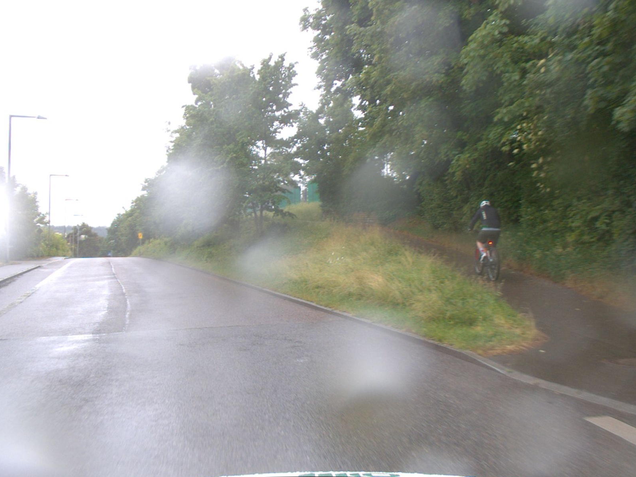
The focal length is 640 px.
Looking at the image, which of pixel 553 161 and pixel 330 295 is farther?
pixel 553 161

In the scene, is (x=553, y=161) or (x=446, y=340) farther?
(x=553, y=161)

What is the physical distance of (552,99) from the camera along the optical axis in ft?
39.9

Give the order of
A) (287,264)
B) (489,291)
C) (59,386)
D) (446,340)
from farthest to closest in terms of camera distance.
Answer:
(287,264), (489,291), (446,340), (59,386)

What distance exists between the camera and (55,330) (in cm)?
1058

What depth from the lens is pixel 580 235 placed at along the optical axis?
46.0 feet

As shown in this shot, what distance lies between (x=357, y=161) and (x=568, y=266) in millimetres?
16733

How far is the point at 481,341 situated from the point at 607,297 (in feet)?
15.0

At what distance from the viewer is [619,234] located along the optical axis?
39.4ft

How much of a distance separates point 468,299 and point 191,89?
34862mm

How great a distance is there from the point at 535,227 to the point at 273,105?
18.0 meters

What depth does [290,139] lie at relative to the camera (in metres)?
32.6

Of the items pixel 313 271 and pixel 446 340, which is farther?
pixel 313 271

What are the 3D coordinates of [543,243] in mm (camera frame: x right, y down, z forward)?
(5281, 104, 15032)

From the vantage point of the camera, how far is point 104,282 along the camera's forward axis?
2161 centimetres

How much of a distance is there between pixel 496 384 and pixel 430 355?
1.52 metres

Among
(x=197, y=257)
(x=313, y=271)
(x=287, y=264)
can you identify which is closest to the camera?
(x=313, y=271)

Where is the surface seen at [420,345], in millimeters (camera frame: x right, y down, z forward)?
(1362, 1357, 8526)

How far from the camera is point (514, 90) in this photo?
586 inches

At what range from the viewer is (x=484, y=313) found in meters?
9.35

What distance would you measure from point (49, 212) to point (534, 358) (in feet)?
190

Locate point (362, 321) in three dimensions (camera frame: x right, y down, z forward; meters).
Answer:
(0.75, 1.32, 10.78)

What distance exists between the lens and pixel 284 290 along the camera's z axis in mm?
16071
